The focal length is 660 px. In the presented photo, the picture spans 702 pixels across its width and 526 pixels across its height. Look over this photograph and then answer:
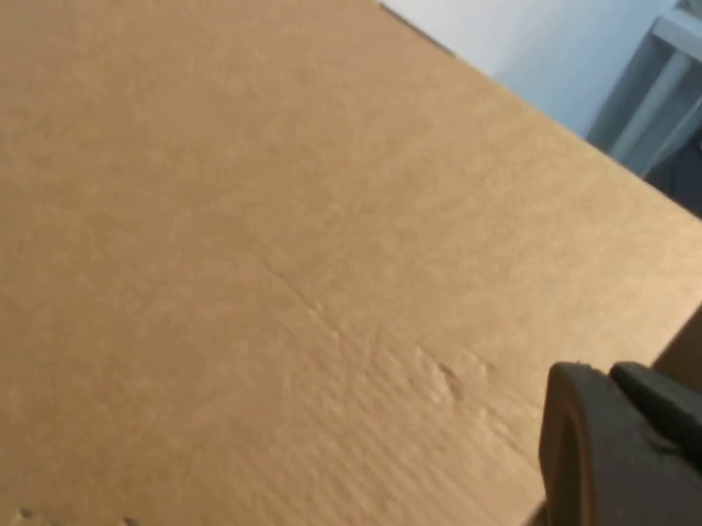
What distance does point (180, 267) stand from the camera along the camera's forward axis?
18.9 cm

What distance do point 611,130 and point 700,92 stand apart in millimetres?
169

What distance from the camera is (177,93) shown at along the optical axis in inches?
9.60

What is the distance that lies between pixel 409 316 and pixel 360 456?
0.164 feet

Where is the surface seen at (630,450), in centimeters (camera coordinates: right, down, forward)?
(3.6, 2.3, 8.5)

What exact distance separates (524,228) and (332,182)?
0.232 feet

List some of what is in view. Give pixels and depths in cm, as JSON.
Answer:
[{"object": "box", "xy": [274, 240], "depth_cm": 20.5}]

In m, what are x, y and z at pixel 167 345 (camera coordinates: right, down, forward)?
(-0.045, 0.019, 0.171)

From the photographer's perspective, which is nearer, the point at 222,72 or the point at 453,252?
the point at 453,252

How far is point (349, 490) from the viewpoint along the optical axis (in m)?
0.157

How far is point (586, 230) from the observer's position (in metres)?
0.245

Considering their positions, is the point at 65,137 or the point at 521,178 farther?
the point at 521,178

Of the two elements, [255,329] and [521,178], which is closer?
[255,329]

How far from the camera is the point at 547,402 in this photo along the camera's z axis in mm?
116

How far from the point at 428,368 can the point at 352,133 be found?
105 mm

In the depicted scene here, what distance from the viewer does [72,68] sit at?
0.785ft

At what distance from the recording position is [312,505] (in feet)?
0.498

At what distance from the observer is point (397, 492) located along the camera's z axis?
0.524 ft
